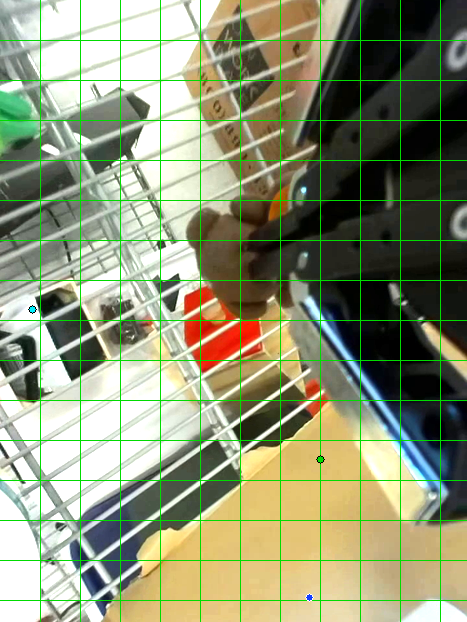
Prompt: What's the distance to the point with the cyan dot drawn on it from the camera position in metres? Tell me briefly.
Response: About 0.585 meters.

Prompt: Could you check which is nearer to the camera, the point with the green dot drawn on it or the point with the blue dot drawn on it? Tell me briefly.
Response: The point with the blue dot drawn on it is closest.

